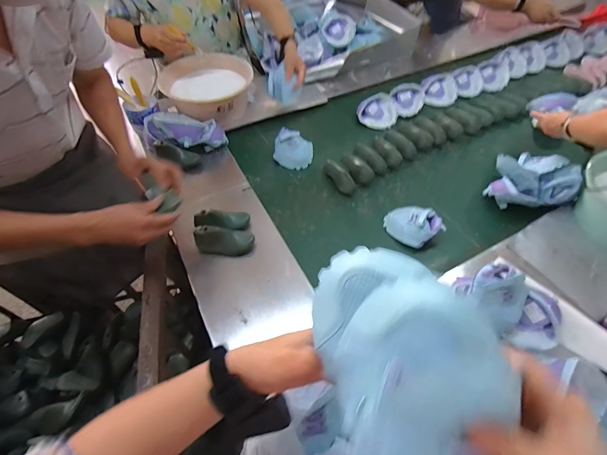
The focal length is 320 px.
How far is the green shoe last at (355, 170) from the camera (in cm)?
98.5
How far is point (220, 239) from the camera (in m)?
0.759
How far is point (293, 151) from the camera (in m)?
0.998
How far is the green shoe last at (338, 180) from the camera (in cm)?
97.8
